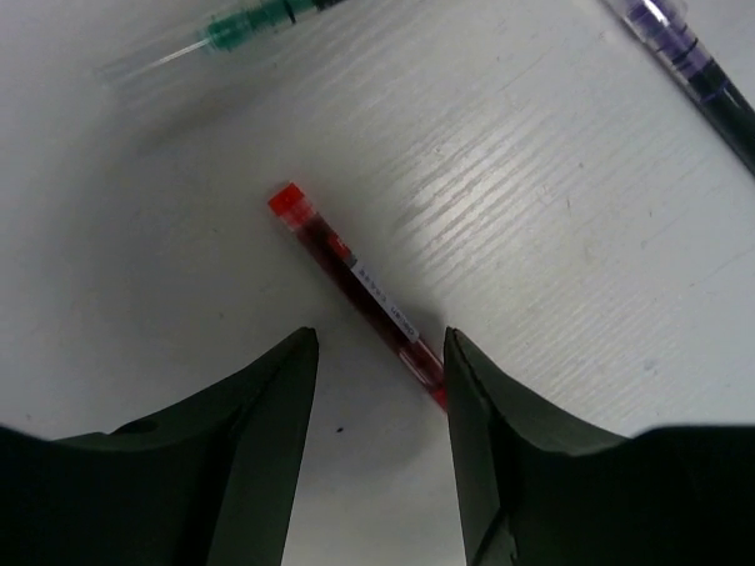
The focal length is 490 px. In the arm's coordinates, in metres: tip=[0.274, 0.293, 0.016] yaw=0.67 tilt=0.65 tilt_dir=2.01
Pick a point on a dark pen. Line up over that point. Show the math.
Dark pen: pixel (718, 96)
Going straight down, the gripper lands at: (379, 338)
Gap right in the image: about 0.103 m
Gap up in the image: about 0.073 m
Image right, in the arm's axes = (cos(yaw), sin(yaw)) = (cos(0.67), sin(0.67)) = (0.784, 0.621)
Image up, in the arm's axes = (-sin(yaw), cos(yaw)) = (-0.621, 0.784)
Move = gap right * image right + gap up * image up = 0.103 * (0.784, 0.621) + 0.073 * (-0.621, 0.784) = (0.035, 0.121) m
New position = tip + move = (0.274, 0.293) + (0.035, 0.121) = (0.309, 0.414) m
Length of the move = sqrt(0.035^2 + 0.121^2) = 0.126 m
Lined up already (within 0.02 m)? 0.126 >= 0.02, so no
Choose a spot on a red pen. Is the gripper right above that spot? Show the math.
Red pen: pixel (356, 290)
Going straight down, the gripper lands at: (379, 338)
Gap right in the image: about -0.006 m
Gap up in the image: about 0.016 m
Image right, in the arm's axes = (cos(yaw), sin(yaw)) = (cos(0.67), sin(0.67)) = (0.784, 0.621)
Image up, in the arm's axes = (-sin(yaw), cos(yaw)) = (-0.621, 0.784)
Move = gap right * image right + gap up * image up = -0.006 * (0.784, 0.621) + 0.016 * (-0.621, 0.784) = (-0.015, 0.009) m
New position = tip + move = (0.274, 0.293) + (-0.015, 0.009) = (0.259, 0.302) m
Length of the move = sqrt((-0.015)^2 + 0.009^2) = 0.017 m
Lined up (within 0.02 m)? 0.017 < 0.02, so yes
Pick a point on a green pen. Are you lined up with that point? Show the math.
Green pen: pixel (269, 21)
Going straight down, the gripper lands at: (379, 338)
Gap right in the image: about -0.028 m
Gap up in the image: about 0.087 m
Image right, in the arm's axes = (cos(yaw), sin(yaw)) = (cos(0.67), sin(0.67)) = (0.784, 0.621)
Image up, in the arm's axes = (-sin(yaw), cos(yaw)) = (-0.621, 0.784)
Move = gap right * image right + gap up * image up = -0.028 * (0.784, 0.621) + 0.087 * (-0.621, 0.784) = (-0.076, 0.051) m
New position = tip + move = (0.274, 0.293) + (-0.076, 0.051) = (0.198, 0.344) m
Length of the move = sqrt((-0.076)^2 + 0.051^2) = 0.092 m
Lined up (within 0.02 m)? 0.092 >= 0.02, so no
